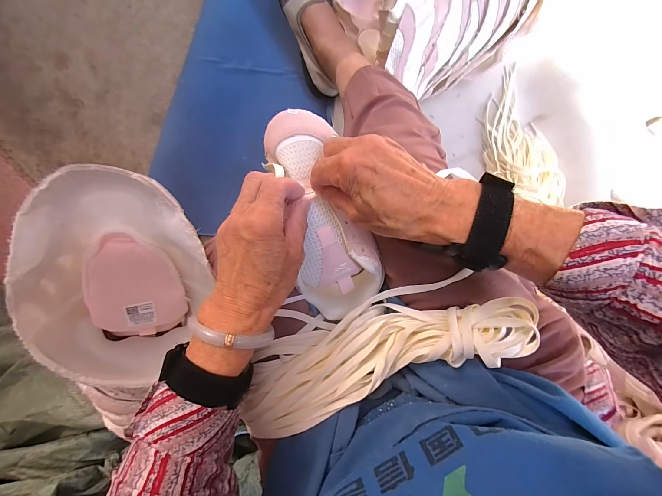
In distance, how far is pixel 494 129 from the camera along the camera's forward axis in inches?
23.40

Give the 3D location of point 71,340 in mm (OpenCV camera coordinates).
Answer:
(-233, 83, 269)

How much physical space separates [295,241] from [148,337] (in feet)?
0.723

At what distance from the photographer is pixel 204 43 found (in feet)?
1.957

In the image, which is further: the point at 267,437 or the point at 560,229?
the point at 267,437

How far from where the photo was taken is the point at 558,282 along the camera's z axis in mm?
180

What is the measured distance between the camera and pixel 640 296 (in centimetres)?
16.1

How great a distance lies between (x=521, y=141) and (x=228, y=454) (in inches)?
26.80

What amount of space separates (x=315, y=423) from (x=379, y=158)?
9.89 inches

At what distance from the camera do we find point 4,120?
66.9 cm

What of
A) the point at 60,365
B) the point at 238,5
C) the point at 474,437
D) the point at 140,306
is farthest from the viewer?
the point at 238,5

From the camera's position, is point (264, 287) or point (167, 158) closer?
point (264, 287)

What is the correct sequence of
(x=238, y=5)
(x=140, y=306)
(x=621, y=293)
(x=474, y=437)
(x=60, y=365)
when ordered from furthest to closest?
(x=238, y=5), (x=140, y=306), (x=60, y=365), (x=474, y=437), (x=621, y=293)

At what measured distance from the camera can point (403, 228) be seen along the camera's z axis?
214 mm

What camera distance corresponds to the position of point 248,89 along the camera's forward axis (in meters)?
0.615

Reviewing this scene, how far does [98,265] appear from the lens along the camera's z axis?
0.258 meters

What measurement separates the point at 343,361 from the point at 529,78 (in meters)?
0.649

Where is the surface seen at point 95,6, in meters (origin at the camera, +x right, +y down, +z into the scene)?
(-0.496, -0.508, 0.628)

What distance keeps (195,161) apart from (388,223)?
1.783 ft

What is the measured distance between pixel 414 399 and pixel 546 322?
151 mm

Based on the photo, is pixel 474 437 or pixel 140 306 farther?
pixel 140 306

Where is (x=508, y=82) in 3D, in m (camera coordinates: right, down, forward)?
(0.351, -0.329, 0.594)

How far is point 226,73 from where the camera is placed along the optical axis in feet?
1.985
